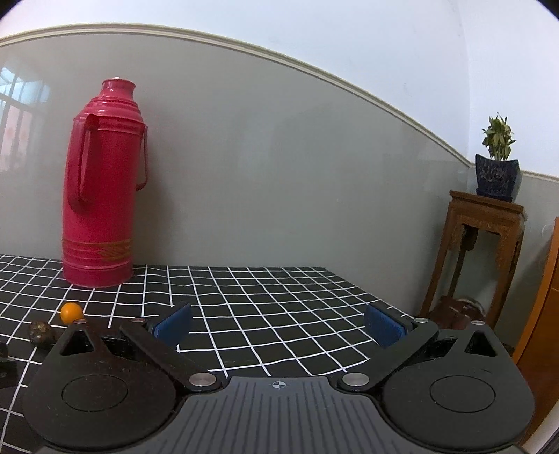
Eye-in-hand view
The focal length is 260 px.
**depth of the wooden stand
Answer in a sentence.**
It's about 72.0cm away.

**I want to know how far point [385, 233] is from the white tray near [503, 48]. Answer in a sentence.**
I can't see the white tray here.

